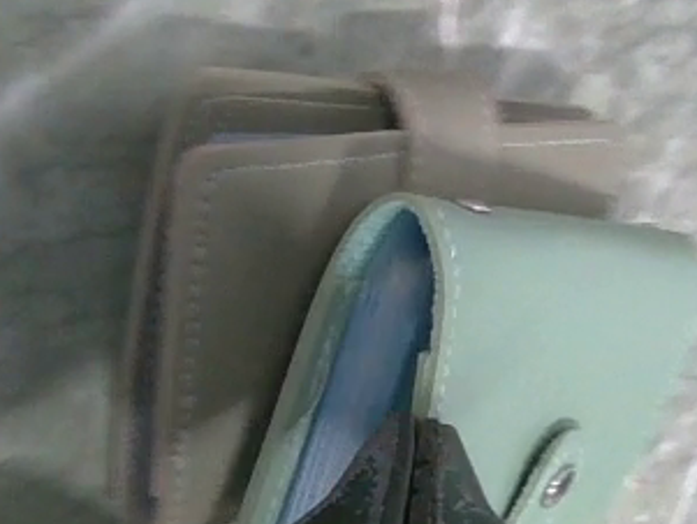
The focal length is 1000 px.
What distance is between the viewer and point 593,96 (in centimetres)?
23.3

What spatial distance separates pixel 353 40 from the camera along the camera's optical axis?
188 mm

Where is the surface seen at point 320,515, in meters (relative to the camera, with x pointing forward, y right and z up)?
(0.103, -0.003, -0.026)

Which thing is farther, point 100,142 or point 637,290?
point 637,290

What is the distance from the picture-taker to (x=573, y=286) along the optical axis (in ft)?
0.58

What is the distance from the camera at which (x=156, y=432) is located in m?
0.16

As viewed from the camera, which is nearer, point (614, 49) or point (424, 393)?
point (424, 393)

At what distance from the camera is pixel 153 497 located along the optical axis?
6.44 inches

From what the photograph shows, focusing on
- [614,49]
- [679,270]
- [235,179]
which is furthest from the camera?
[614,49]

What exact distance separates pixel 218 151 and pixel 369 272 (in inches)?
1.22

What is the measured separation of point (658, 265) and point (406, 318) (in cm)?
6.7

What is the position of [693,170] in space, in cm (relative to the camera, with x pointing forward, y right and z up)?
(26.6, 9.4, 2.5)

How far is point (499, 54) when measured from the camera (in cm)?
21.1

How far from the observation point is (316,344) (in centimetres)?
16.0

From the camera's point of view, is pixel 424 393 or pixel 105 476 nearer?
pixel 424 393

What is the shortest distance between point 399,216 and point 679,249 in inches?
3.06

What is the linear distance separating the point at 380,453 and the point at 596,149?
10.5 centimetres

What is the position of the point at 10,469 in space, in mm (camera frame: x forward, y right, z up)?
(168, -54, -34)

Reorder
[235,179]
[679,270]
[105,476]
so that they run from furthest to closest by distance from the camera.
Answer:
[679,270] → [105,476] → [235,179]

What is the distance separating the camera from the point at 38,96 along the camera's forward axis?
15.5 cm

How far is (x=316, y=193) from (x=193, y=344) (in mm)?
30

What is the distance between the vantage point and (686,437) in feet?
0.99

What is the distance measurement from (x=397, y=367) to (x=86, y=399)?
0.05m
